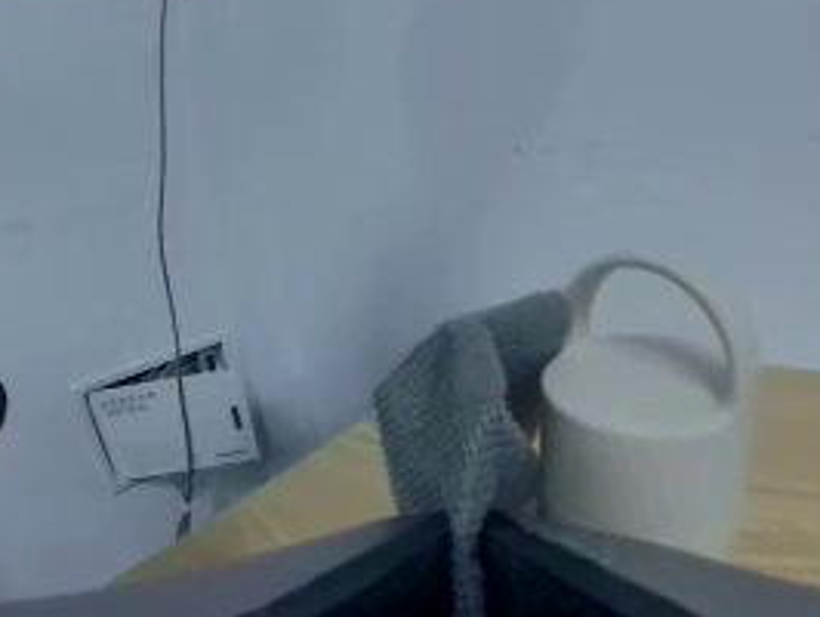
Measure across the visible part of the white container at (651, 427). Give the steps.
Physical span: about 5.3 cm
Edges: (541, 380), (752, 423)
Span in the image = sqrt((752 - 541)^2 + (423 - 380)^2) = 215 px
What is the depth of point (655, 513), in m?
0.099
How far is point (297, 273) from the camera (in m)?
0.876
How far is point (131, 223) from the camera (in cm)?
73.7
